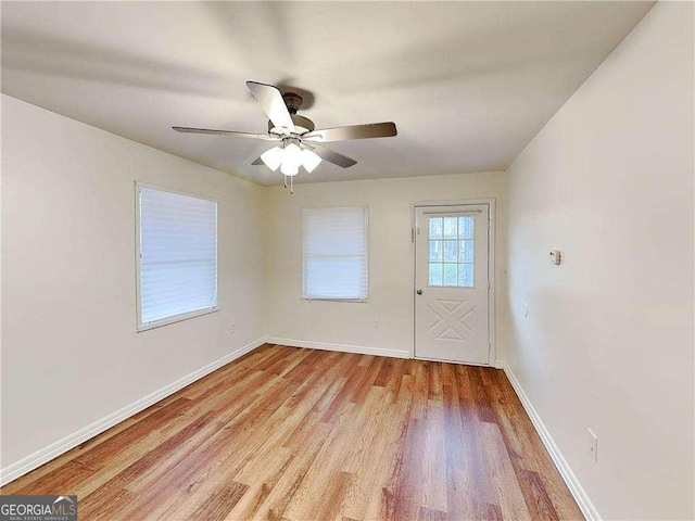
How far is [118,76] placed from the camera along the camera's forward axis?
165 centimetres

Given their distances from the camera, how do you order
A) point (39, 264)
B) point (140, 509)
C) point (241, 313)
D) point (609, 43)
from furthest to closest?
point (241, 313)
point (39, 264)
point (140, 509)
point (609, 43)

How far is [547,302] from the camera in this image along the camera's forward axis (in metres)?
2.23

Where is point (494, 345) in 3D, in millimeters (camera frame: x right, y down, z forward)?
(1755, 1017, 3713)

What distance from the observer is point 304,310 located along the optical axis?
4422mm

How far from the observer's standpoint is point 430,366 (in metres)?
3.76

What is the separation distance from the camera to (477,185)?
146 inches

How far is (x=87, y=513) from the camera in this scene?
5.34ft

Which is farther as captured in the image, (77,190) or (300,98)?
(77,190)

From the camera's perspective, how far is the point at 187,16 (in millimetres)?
1226

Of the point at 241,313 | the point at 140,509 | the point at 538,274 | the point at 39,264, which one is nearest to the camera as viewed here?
the point at 140,509

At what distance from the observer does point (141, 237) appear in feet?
8.95

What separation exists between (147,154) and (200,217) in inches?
31.8

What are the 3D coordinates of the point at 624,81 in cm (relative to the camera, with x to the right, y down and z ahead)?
(119, -77, 133)

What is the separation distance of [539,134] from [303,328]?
3506mm

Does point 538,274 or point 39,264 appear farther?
point 538,274

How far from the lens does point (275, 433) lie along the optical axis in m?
2.37

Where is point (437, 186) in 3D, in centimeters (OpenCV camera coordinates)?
(111, -92, 385)

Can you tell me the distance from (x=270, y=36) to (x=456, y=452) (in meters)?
2.66

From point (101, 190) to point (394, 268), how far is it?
306cm

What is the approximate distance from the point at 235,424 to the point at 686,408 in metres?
2.62

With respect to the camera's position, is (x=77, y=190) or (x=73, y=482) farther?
(x=77, y=190)

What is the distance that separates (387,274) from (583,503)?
277cm
